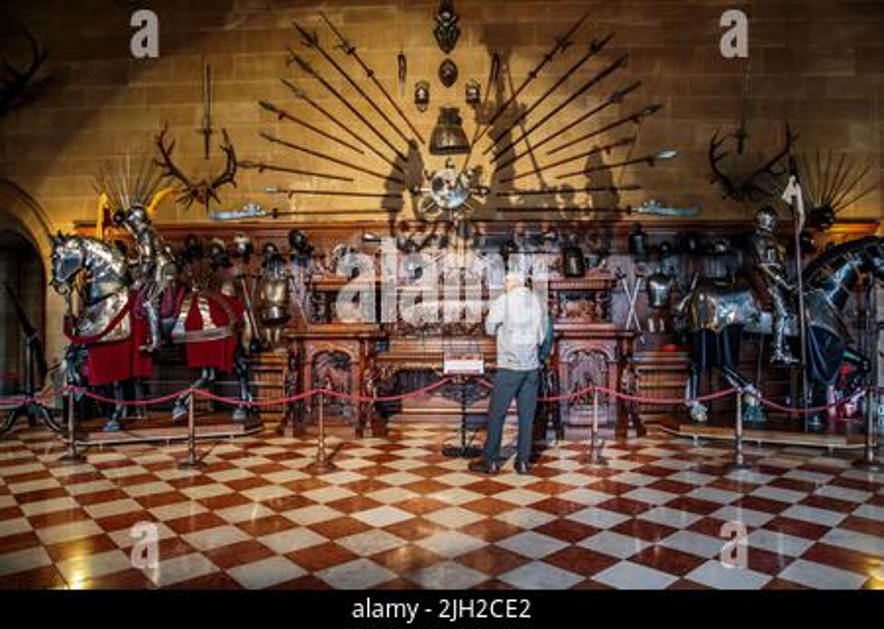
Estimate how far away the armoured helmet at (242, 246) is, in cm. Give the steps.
Opposite edges: (239, 232), (246, 260)
Physical size ≈ 35.8 cm
Size in the image = sqrt((246 - 239)^2 + (260 - 232)^2) = 29 px
Focal length ≈ 620 px
Depth = focal length * physical size / size in the image = 620 * 35.8 / 29 = 765.4 cm
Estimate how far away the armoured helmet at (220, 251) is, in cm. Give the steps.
Opposite edges: (216, 237), (220, 266)
Physical size ≈ 36.8 cm
Size in the image = sqrt((220 - 216)^2 + (266 - 237)^2) = 29 px
Depth = focal length * physical size / size in the image = 620 * 36.8 / 29 = 786.8 cm
